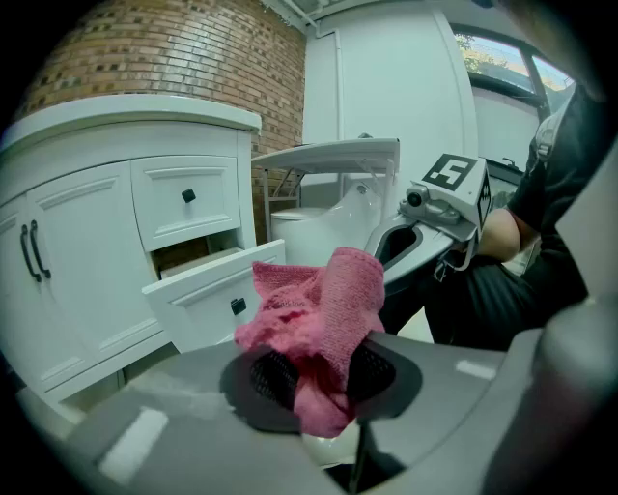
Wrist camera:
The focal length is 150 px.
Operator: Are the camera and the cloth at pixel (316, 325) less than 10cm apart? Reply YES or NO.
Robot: YES
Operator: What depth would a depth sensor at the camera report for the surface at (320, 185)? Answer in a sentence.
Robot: The image puts the surface at (320, 185) at a depth of 122.0cm.
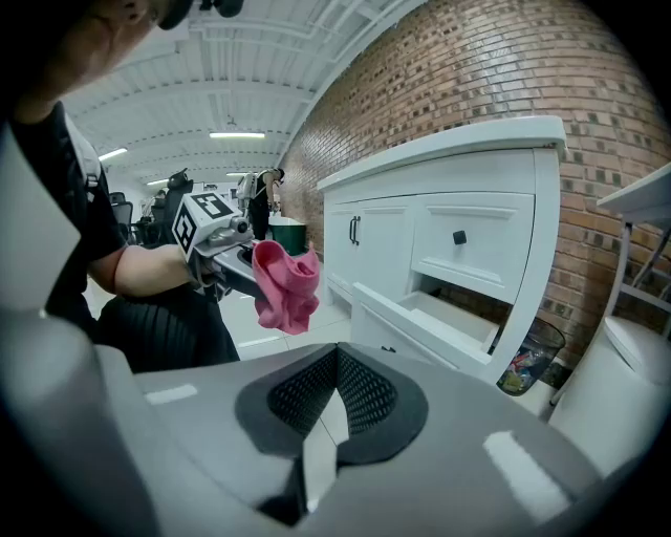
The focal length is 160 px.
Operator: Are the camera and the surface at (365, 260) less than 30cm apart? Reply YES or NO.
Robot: NO
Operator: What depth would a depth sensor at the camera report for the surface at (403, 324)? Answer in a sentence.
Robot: The image puts the surface at (403, 324) at a depth of 24.6cm.
